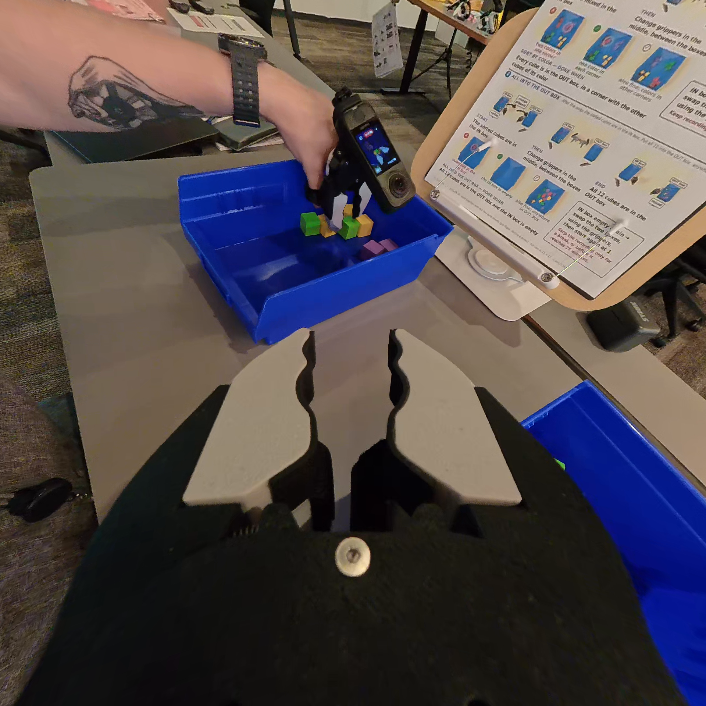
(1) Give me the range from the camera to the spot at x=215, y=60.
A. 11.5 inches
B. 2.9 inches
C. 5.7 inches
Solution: A
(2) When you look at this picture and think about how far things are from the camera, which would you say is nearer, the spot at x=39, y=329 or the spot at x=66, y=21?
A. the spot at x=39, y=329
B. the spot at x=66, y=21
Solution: B
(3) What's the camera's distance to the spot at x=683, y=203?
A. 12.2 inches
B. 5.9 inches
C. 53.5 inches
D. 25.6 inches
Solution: A
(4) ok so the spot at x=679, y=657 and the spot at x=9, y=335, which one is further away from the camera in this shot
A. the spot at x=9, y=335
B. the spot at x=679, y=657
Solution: A
